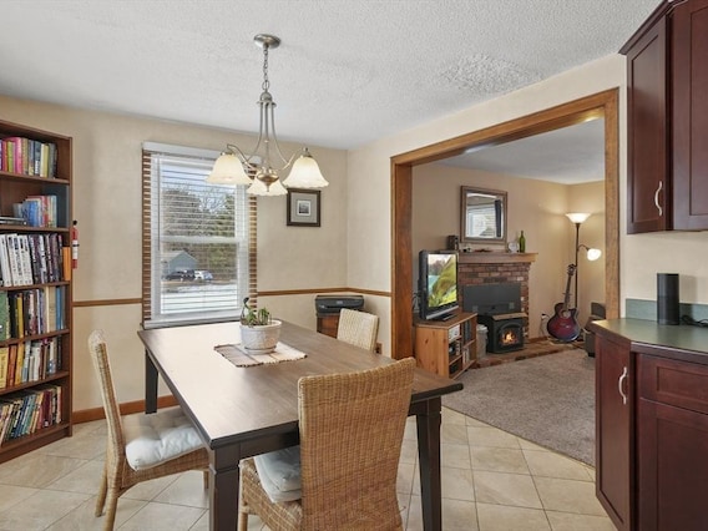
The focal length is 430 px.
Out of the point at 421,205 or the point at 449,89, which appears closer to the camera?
the point at 449,89

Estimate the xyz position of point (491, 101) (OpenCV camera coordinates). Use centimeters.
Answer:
(98, -116, 304)

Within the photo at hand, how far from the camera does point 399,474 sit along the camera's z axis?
8.44 ft

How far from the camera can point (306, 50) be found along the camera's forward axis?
2308 mm

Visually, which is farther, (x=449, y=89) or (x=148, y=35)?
(x=449, y=89)

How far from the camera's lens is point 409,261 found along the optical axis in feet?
13.4

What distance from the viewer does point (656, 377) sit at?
165cm

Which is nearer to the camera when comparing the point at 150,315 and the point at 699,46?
the point at 699,46

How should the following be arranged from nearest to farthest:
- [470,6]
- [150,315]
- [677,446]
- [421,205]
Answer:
[677,446] → [470,6] → [150,315] → [421,205]

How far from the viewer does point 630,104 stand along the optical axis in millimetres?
2205

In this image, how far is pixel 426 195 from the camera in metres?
5.18

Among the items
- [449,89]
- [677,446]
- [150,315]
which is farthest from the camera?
[150,315]

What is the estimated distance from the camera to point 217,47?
2.29 metres

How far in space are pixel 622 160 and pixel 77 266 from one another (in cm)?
372

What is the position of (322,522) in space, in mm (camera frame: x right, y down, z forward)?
(-99, 805, 1343)

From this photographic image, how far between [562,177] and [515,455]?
14.9 feet

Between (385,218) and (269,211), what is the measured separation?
111 centimetres

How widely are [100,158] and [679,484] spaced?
4001 millimetres

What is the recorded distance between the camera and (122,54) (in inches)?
93.4

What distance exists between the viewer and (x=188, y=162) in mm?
3693

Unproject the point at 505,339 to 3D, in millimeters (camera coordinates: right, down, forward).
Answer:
(1965, 960, 5539)

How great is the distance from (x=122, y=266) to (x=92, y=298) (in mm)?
323

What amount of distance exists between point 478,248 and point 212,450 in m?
4.98
